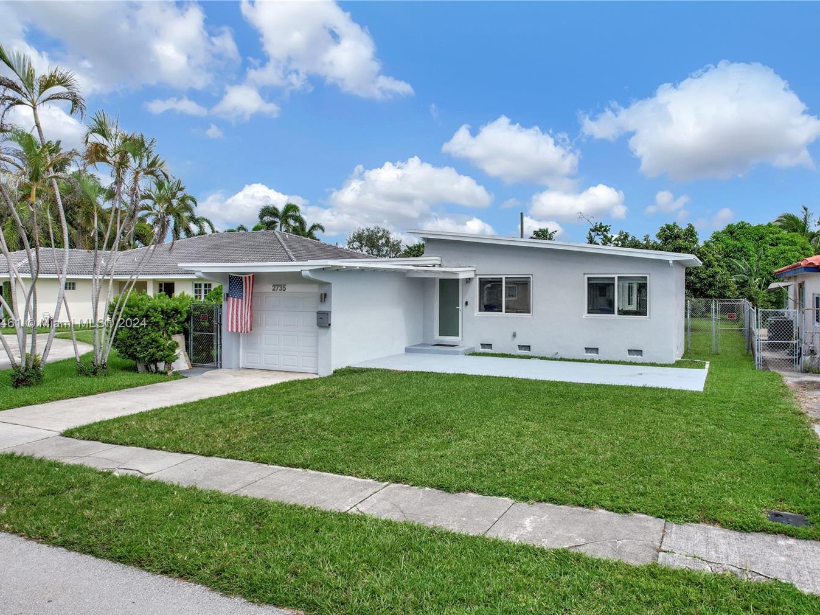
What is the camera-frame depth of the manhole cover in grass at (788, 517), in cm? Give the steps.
Edge pixels: (767, 514), (809, 522)
Real size parallel to the image plane ≈ 35.2 cm
Apparent size = √((809 - 767)² + (522 - 514)²) = 43 px
Focal length ≈ 550 px
Distance = focal length × real size / apparent size = 550 × 35.2 / 43 = 450.2 cm
